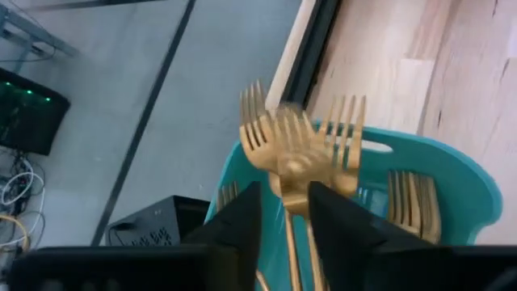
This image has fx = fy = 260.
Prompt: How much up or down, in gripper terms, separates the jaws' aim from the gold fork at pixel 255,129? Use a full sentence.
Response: Aligning the fingers with the gold fork at pixel 255,129, as seen in the wrist camera, takes a vertical move of 1.2 centimetres up.

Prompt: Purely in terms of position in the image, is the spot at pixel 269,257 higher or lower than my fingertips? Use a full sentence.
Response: The spot at pixel 269,257 is lower in the image.

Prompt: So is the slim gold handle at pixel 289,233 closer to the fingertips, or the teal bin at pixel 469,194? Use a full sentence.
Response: Checking the slim gold handle at pixel 289,233 against the teal bin, the one nearer my gripper is the slim gold handle.

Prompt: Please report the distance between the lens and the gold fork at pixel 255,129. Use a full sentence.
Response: From the lens, the gold fork at pixel 255,129 is about 15.5 centimetres away.

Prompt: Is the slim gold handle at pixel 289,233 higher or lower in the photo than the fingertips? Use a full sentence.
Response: The slim gold handle at pixel 289,233 is lower in the photo.

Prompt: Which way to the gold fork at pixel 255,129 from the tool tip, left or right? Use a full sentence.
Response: In this image, the gold fork at pixel 255,129 sits on the gripper's left.

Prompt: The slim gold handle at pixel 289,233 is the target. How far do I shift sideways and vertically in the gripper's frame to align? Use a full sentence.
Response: The in-plane displacement from the gripper axis to the slim gold handle at pixel 289,233 amounts to 0.7 centimetres right and 4.6 centimetres down.

